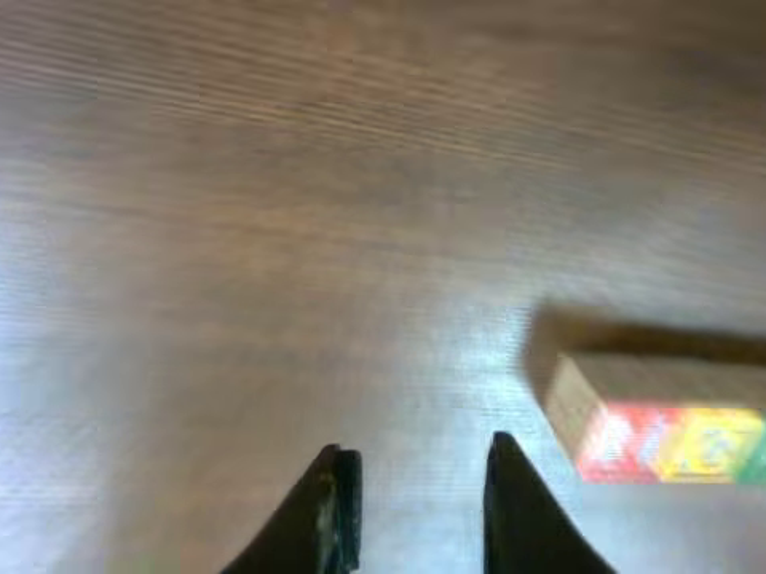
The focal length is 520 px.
Input: side-to-side offset of the yellow block from fingertips
Measure in cm. No need to be exact. Return JSON. Positive means right.
Output: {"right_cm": 10}
Input: distance camera the yellow block
Measure in cm. No need to be exact. Return JSON.
Output: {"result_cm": 17}
